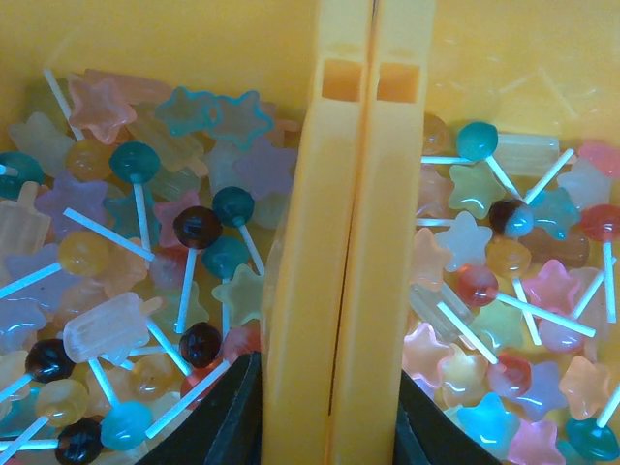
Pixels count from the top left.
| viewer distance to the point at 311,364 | 6 cm |
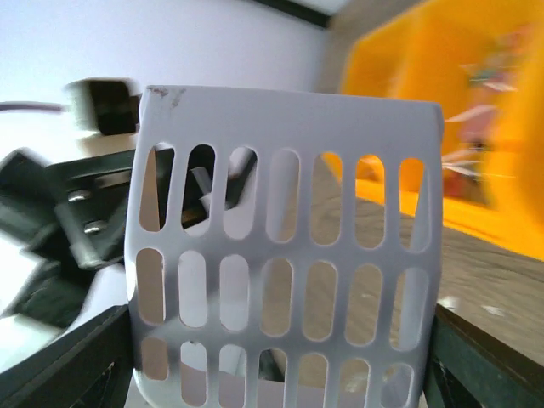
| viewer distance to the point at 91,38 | 68 cm |
